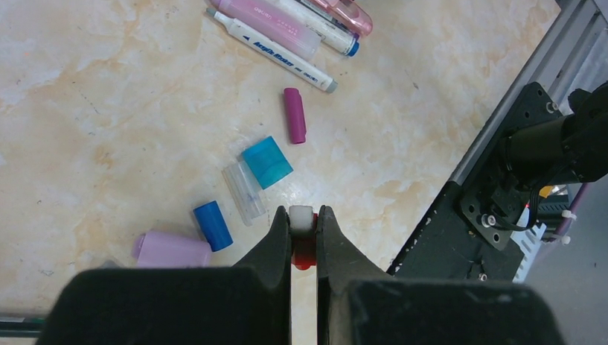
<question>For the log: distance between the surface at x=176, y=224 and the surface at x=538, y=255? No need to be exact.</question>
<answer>Approx. 36 cm</answer>
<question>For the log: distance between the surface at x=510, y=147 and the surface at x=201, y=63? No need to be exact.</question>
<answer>Approx. 29 cm</answer>
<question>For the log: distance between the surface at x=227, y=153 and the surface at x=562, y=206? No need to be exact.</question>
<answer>Approx. 38 cm</answer>
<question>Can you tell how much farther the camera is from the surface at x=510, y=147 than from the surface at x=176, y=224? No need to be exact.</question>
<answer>Approx. 10 cm</answer>
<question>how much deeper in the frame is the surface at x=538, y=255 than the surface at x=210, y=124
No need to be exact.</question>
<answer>Approx. 10 cm</answer>
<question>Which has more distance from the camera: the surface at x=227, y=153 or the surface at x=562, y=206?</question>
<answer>The surface at x=562, y=206</answer>
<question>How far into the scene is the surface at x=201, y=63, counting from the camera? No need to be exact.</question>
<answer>Approx. 23 cm</answer>
